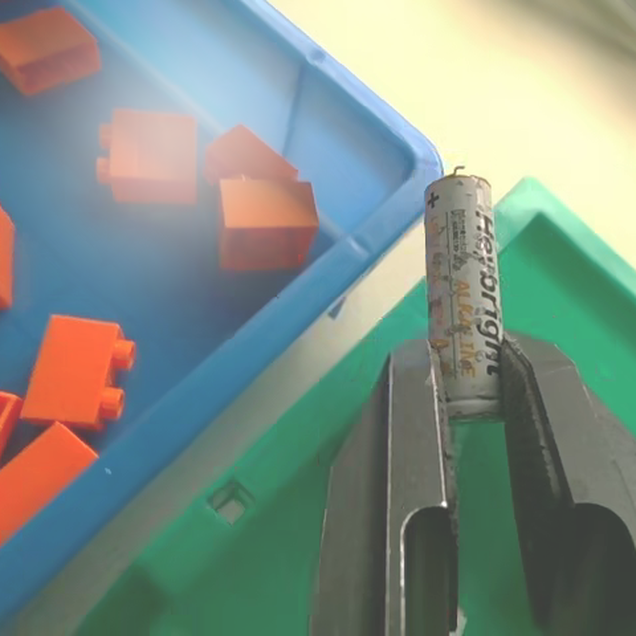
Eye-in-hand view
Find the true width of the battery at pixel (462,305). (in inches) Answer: 0.5 in
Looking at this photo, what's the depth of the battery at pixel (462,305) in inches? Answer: 3.7 in
